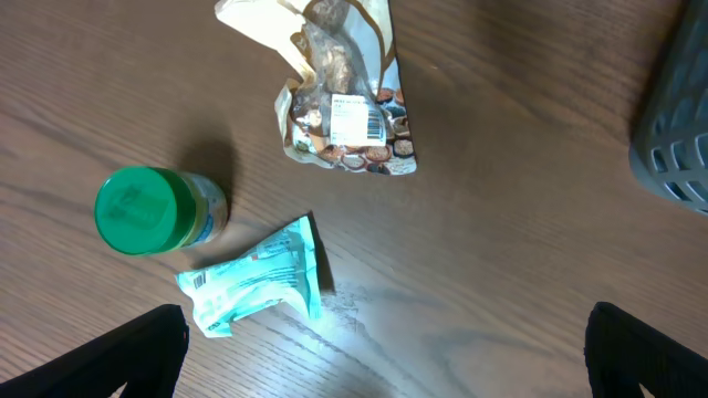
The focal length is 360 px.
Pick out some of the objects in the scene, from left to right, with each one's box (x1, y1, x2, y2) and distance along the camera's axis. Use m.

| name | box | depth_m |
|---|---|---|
| jar with green lid | [94, 167, 228, 255] | 0.256 |
| light blue plastic packet | [176, 216, 322, 337] | 0.290 |
| snack bag | [216, 0, 417, 175] | 0.294 |
| gray plastic basket | [629, 0, 708, 214] | 0.239 |

